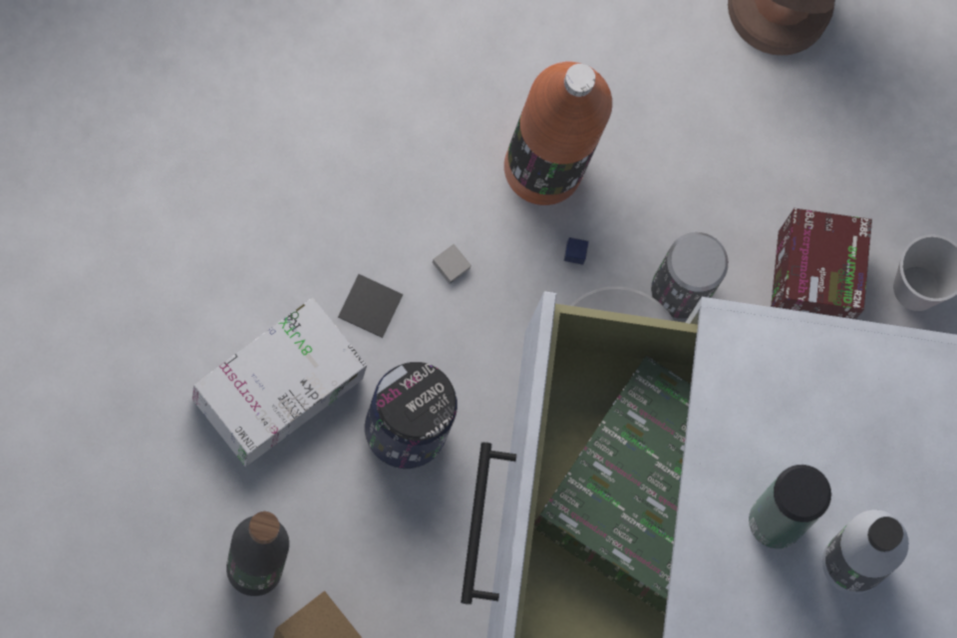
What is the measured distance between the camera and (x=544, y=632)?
135.43 inches

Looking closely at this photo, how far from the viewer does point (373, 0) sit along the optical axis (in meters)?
3.953

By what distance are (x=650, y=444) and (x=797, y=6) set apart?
0.646 m

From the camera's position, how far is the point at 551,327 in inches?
132.22

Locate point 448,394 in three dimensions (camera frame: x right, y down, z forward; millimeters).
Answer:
(-32, 78, 3703)

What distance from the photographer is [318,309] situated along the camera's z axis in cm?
379.0

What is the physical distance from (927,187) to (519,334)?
49.1cm

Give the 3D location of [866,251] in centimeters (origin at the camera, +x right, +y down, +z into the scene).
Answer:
(41.8, -7.2, 384.0)

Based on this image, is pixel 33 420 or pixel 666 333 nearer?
pixel 666 333

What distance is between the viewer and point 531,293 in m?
3.887

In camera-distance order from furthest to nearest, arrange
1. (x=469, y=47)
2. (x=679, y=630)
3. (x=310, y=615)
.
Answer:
(x=469, y=47) > (x=310, y=615) > (x=679, y=630)

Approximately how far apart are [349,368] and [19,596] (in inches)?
16.59

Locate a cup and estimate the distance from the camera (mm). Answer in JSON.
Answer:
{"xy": [926, 272], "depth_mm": 3936}

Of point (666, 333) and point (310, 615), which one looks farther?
point (310, 615)

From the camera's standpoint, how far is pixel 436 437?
370.8cm

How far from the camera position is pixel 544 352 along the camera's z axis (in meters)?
3.351

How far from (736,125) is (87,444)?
0.802 metres

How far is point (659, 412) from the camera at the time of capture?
11.301 feet
